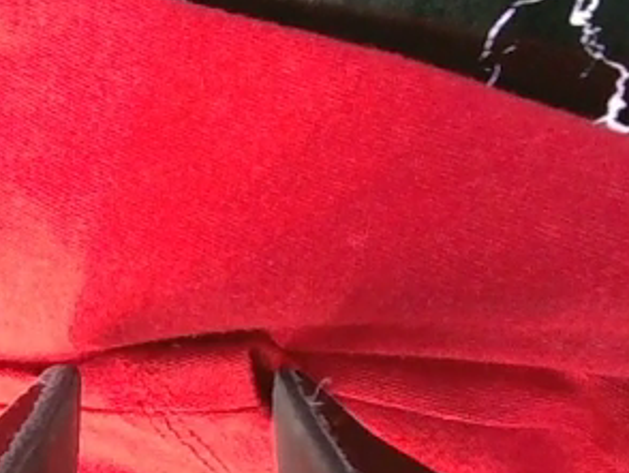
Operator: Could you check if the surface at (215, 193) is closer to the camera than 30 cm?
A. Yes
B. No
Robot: A.
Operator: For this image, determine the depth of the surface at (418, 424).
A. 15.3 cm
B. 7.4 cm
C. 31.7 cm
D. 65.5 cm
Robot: A.
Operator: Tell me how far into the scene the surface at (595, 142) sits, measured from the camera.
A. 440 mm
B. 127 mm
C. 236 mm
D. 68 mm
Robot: B.
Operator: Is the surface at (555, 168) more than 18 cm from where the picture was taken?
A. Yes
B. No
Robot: B.
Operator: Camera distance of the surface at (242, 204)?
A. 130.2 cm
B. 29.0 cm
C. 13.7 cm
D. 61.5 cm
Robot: C.
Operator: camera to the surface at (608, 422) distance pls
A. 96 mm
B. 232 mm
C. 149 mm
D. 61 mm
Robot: C.
